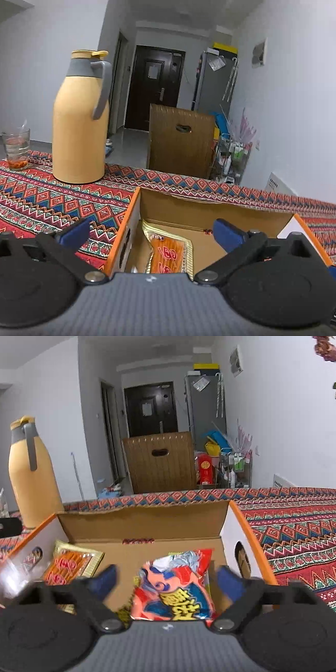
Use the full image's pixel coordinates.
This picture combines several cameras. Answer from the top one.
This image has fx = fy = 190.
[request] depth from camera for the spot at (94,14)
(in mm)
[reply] Close to 1850 millimetres.
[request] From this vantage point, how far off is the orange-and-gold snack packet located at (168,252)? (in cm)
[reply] I'd say 25.2 centimetres.
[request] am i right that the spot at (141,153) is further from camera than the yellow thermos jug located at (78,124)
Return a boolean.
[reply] True
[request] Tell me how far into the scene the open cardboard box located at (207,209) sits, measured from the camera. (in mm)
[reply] The open cardboard box located at (207,209) sits about 330 millimetres away.
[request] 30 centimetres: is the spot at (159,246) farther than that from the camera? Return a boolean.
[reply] False
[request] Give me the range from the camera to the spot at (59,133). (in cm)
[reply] Around 37.4 centimetres.
